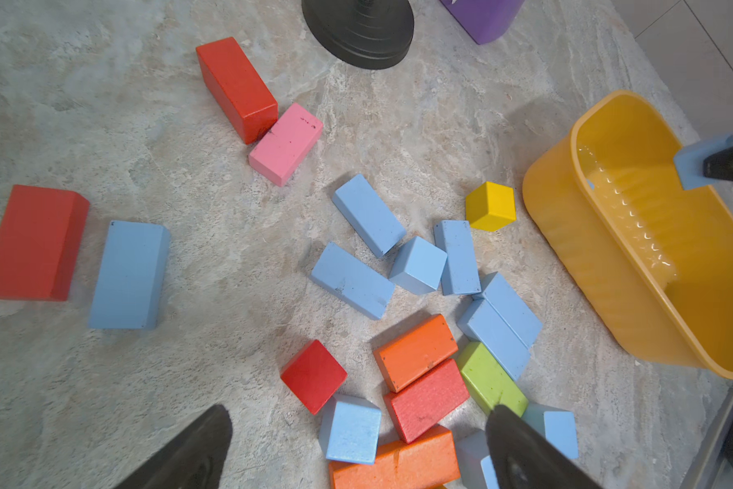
If this image were projected onto a see-through screen, is the yellow cube @ (489, 207) on the left or right for viewers on the projector's side?
Answer: right
Moving your eyes downward from the top of the picture, which do you hit first: the orange brick @ (415, 351) or the yellow cube @ (489, 207)?
Answer: the yellow cube
